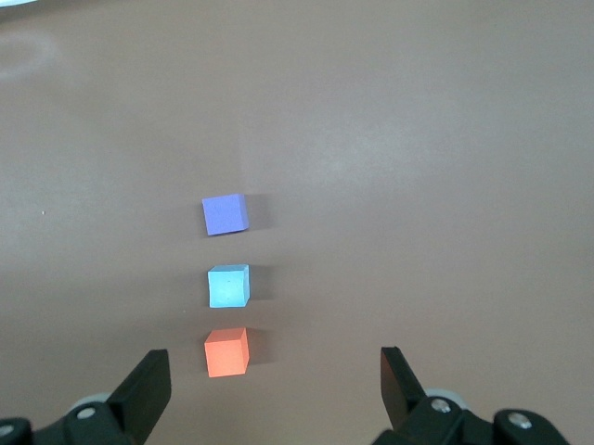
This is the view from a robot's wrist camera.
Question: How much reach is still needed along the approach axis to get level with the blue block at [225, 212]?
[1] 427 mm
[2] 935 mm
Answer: [1] 427 mm

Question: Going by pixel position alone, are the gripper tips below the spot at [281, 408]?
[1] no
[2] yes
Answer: [1] no

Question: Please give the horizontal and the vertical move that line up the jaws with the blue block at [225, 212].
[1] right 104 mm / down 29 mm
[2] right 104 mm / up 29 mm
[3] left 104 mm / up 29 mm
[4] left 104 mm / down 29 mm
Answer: [3] left 104 mm / up 29 mm

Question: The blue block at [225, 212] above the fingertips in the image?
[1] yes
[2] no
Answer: [1] yes

